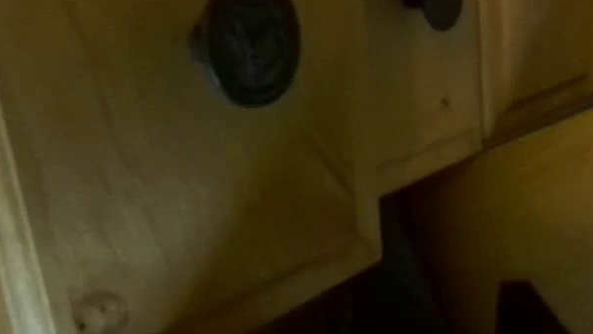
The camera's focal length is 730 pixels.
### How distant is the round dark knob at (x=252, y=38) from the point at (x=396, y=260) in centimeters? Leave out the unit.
33.0

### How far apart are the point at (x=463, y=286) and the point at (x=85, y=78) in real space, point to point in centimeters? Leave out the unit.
33.5

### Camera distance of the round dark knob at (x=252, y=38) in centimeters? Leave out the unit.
17.8

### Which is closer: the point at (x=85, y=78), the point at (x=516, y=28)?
point at (x=85, y=78)

